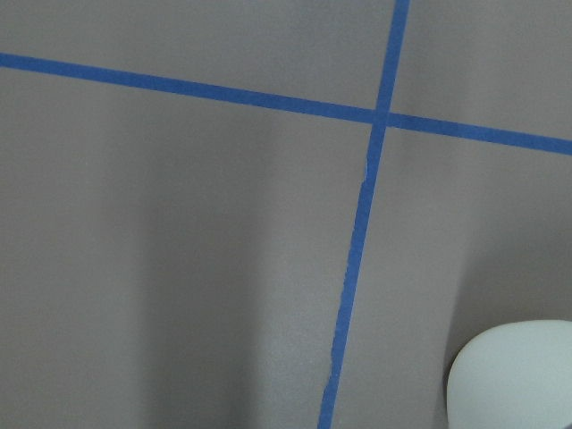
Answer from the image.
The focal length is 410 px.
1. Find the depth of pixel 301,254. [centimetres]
30.9
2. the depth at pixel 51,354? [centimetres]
32.6
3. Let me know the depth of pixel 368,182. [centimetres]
30.1
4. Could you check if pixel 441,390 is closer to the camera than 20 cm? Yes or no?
no
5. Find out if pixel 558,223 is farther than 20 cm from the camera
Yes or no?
yes
